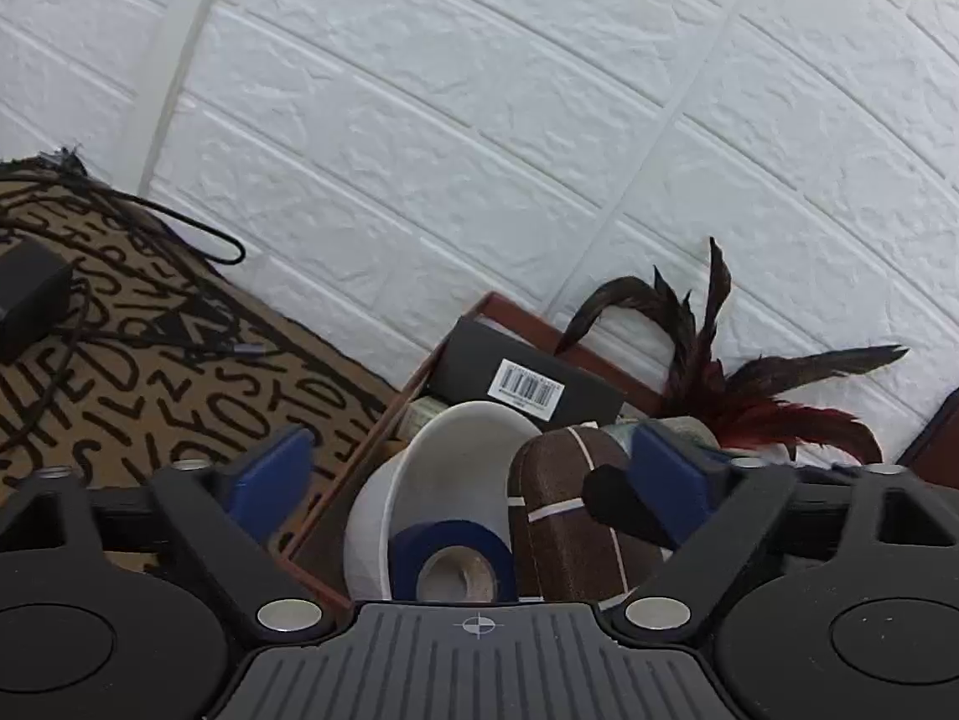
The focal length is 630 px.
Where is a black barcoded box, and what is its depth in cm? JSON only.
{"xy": [525, 377], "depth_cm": 33.4}
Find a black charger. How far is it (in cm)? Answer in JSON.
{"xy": [18, 301], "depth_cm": 27.0}
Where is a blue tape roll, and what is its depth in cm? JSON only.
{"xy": [453, 557], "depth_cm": 23.2}
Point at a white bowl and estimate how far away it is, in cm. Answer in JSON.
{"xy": [449, 469], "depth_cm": 23.6}
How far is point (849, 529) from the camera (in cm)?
7.2
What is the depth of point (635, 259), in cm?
41.3
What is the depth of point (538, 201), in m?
0.41
